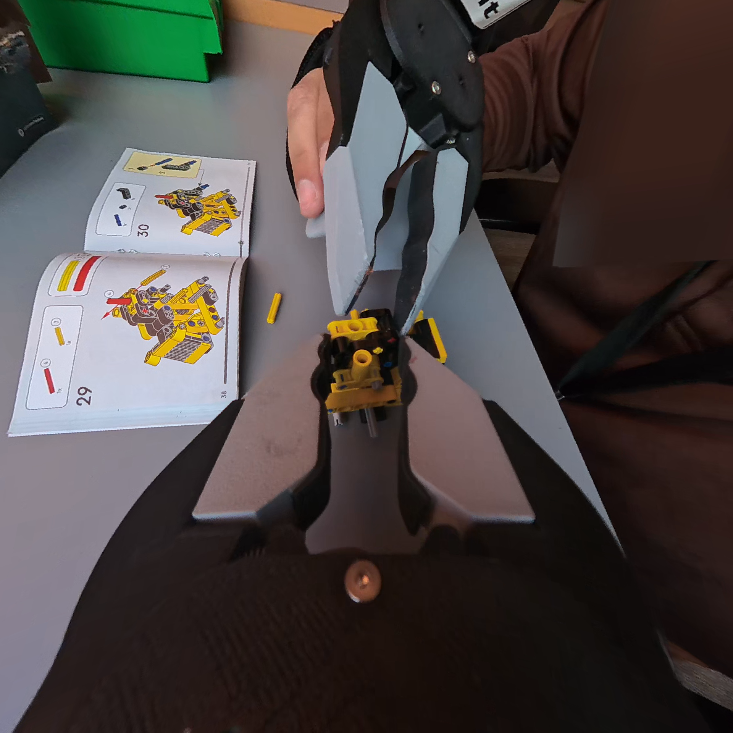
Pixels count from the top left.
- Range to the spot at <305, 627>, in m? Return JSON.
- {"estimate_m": 0.045}
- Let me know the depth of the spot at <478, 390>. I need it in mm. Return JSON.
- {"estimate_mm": 198}
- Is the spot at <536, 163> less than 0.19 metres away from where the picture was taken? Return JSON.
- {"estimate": false}
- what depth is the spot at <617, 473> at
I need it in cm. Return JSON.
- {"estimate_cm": 18.5}
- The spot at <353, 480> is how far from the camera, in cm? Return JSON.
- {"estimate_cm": 15.9}
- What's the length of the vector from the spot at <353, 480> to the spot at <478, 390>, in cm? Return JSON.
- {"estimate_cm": 9.8}
